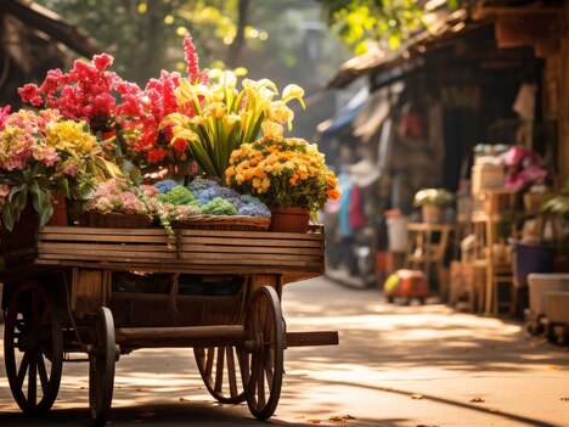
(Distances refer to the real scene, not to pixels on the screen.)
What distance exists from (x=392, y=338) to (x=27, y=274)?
849 cm

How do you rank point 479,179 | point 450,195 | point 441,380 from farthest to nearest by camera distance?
point 450,195 > point 479,179 > point 441,380

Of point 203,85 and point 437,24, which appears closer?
point 203,85

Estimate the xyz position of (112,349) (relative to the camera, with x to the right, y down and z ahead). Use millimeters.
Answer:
(-1026, 812, 9041)

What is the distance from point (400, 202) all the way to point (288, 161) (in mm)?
22782

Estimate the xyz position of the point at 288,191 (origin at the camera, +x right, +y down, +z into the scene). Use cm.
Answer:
(3, -14, 1003)

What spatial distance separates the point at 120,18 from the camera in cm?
3514

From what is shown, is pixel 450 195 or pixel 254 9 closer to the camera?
pixel 450 195

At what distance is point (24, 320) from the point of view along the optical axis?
10.7 m

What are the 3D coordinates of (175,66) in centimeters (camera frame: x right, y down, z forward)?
(-257, -348, 3584)

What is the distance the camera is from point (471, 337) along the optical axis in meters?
18.4

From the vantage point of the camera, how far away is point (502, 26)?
21.7m

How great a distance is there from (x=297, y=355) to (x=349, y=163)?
109 feet

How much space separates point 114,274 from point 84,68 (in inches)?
65.1

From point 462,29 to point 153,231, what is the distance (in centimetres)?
1504

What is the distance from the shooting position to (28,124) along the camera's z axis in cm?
991

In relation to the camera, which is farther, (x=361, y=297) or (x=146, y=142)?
(x=361, y=297)

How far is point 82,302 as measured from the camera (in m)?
9.69

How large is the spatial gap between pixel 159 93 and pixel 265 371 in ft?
7.60

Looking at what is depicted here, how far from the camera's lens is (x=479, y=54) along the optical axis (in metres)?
26.7

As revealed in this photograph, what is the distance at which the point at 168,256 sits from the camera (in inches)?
378

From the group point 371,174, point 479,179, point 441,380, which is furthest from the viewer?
point 371,174

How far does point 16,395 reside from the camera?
1045 cm
